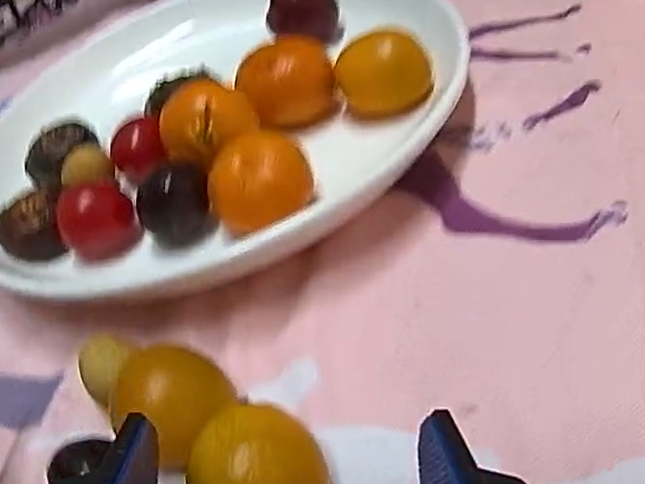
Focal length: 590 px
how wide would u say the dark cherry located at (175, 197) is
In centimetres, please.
2.7
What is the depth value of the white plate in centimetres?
34.7
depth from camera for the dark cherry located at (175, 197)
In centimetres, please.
21.2
